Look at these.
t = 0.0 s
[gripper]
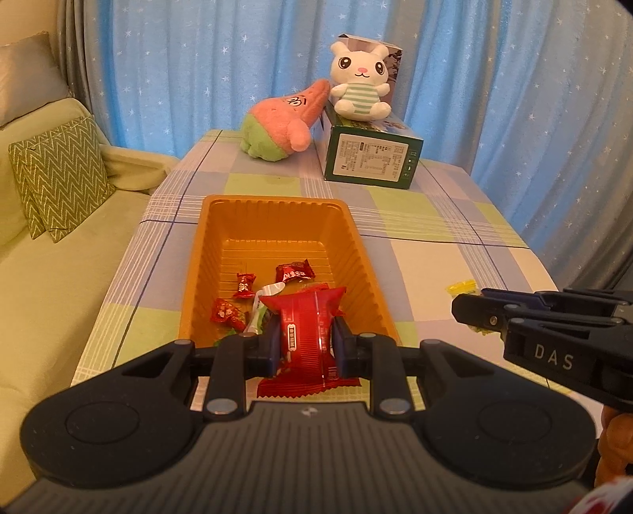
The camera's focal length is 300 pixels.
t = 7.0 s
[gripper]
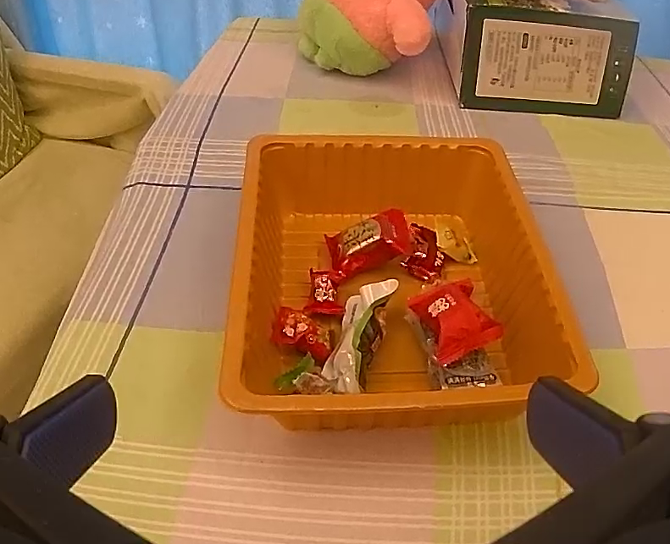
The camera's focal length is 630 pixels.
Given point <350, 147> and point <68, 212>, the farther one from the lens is point <68, 212>.
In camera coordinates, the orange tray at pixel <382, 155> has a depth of fifty-two centimetres.
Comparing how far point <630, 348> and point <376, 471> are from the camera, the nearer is point <376, 471>.
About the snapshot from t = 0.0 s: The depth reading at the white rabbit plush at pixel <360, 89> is fifty-three centimetres.
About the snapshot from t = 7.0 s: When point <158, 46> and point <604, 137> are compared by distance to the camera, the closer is point <604, 137>.
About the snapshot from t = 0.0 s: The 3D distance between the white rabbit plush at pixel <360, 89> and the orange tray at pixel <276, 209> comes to thirty-two centimetres.
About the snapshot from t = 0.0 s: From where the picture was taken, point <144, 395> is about six centimetres away.
